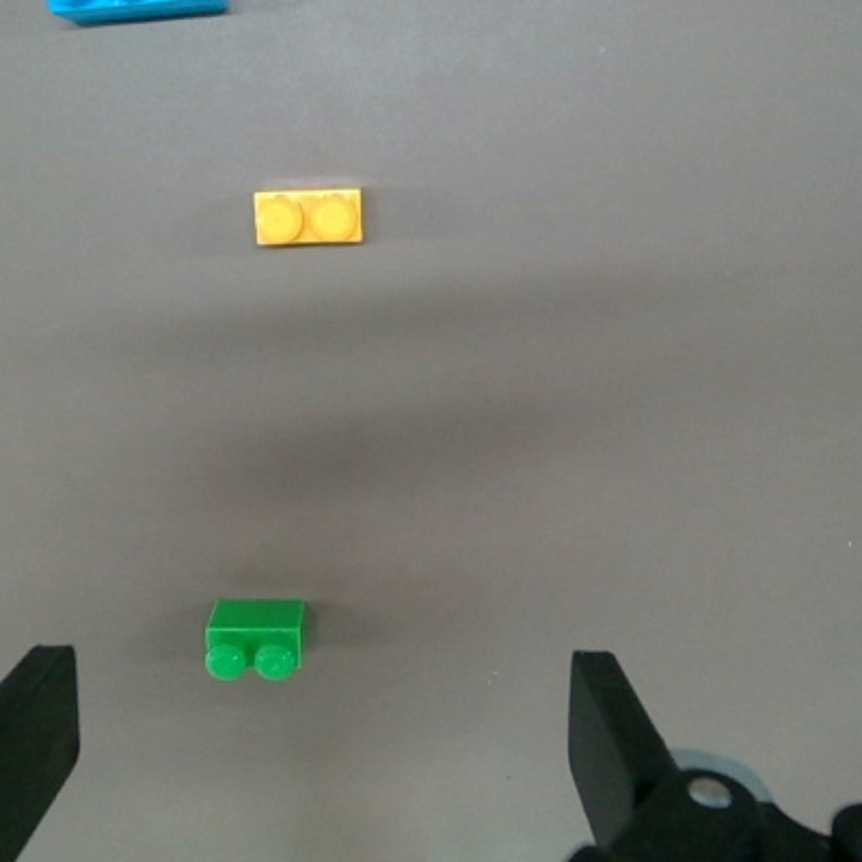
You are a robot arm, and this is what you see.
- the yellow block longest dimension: 6.1 centimeters.
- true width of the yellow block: 3.0 centimeters.
